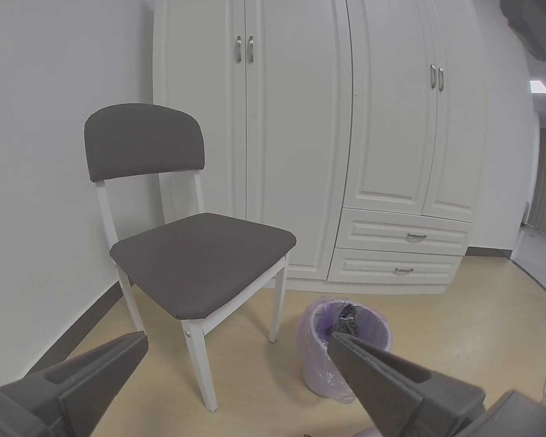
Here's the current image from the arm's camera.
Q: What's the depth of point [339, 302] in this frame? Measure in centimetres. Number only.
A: 57.9
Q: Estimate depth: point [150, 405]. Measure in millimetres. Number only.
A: 354
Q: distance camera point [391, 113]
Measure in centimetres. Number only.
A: 70.5
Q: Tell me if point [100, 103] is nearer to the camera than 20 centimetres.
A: No
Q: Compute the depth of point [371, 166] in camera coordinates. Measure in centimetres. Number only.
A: 77.5
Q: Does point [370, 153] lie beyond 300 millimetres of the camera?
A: Yes
